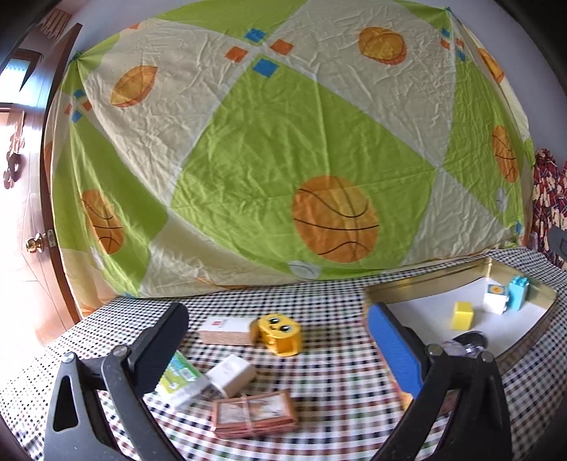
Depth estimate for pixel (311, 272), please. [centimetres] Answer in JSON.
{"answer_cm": 42.5}
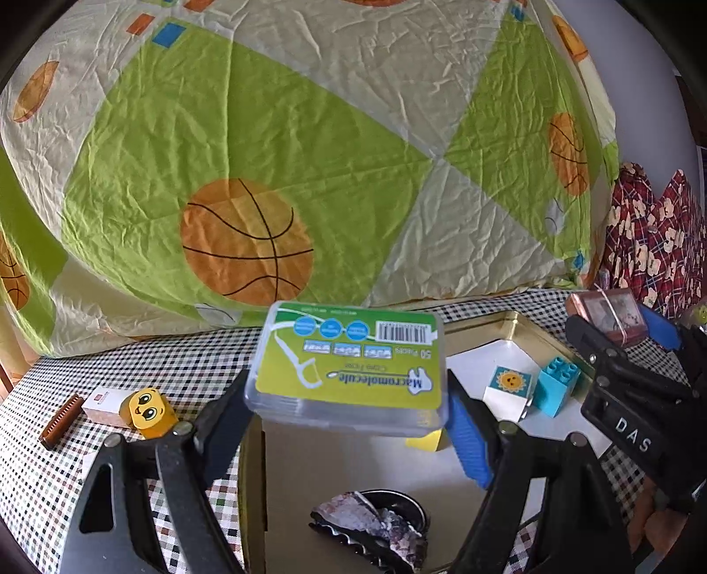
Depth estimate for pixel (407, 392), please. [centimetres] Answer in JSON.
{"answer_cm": 9.2}
